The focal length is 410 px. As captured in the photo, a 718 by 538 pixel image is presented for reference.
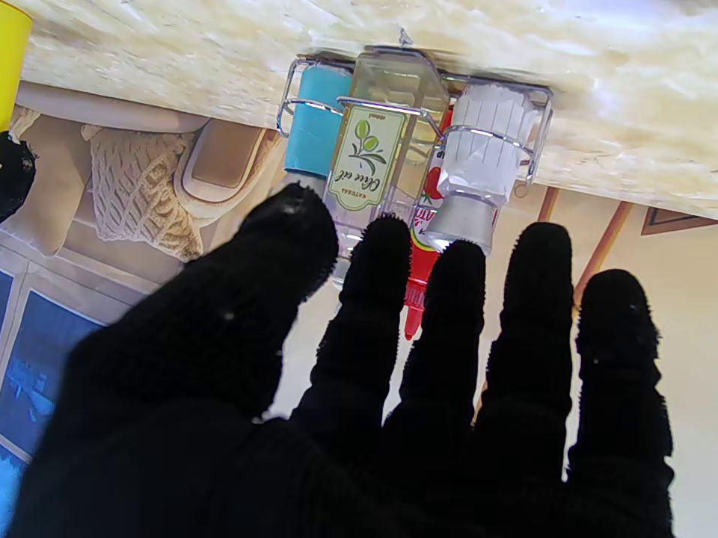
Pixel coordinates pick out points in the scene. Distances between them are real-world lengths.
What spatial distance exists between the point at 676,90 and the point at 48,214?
75.2cm

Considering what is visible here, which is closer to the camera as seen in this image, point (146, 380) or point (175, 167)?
point (146, 380)

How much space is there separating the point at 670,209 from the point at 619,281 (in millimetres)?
303

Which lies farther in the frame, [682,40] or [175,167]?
[175,167]

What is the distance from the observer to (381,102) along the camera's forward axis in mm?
213

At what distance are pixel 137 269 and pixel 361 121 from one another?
0.452 meters

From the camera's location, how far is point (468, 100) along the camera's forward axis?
210 millimetres

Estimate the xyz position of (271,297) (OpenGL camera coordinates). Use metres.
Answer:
(-0.015, -0.005, -0.072)

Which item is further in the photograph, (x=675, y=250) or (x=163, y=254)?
(x=163, y=254)

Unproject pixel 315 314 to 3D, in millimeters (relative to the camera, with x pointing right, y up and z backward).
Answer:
(-50, -54, -486)

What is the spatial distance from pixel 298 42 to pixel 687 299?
372mm

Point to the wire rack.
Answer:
[417,111]

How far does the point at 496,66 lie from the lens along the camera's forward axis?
0.641 ft

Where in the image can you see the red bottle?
(422, 261)

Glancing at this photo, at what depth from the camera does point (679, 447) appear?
320mm

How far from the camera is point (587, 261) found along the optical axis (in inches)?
14.84

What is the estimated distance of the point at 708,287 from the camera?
32.5 cm

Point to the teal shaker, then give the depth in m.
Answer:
(315,122), 0.245 m

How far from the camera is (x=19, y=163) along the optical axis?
36.9 cm

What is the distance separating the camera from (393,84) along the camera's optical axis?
8.34 inches

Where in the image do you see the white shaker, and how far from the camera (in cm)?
[480, 167], 20.4 cm

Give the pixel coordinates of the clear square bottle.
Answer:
(378, 149)
